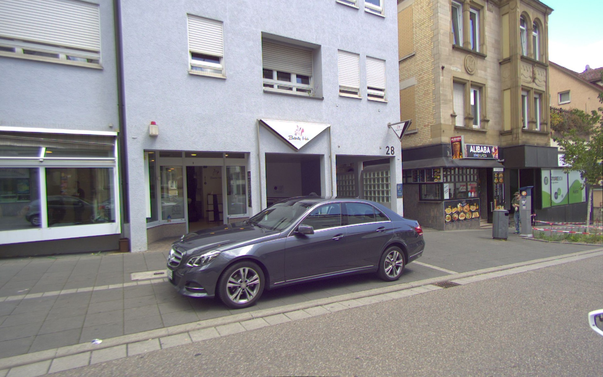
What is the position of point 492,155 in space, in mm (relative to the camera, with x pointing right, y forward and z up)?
(9055, 14836, 1649)

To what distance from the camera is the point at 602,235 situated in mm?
11342

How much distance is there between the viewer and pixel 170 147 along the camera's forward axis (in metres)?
7.78

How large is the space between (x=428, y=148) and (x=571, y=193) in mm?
13373

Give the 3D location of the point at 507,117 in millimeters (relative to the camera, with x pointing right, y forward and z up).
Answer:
(10043, 15291, 3493)

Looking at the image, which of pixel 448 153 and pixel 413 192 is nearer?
pixel 448 153

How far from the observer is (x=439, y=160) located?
1279 centimetres

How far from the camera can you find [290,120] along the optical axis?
931cm

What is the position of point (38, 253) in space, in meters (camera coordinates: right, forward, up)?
(-5.91, 6.90, -1.33)

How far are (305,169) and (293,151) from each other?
313 inches

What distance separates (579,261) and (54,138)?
12708mm

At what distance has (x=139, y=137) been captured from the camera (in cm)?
740

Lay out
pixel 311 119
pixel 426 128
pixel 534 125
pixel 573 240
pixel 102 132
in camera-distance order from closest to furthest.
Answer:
pixel 102 132
pixel 311 119
pixel 573 240
pixel 426 128
pixel 534 125

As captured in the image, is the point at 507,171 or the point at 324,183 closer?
the point at 324,183

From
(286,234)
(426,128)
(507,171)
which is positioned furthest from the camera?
(507,171)

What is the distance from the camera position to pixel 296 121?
368 inches

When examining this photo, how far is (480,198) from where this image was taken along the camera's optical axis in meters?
15.4

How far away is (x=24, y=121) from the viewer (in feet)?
22.2

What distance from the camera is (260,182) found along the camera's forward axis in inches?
353

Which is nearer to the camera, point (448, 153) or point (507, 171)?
point (448, 153)

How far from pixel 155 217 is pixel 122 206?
67.1 inches

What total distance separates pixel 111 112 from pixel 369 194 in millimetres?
9605

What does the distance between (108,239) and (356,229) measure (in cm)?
615
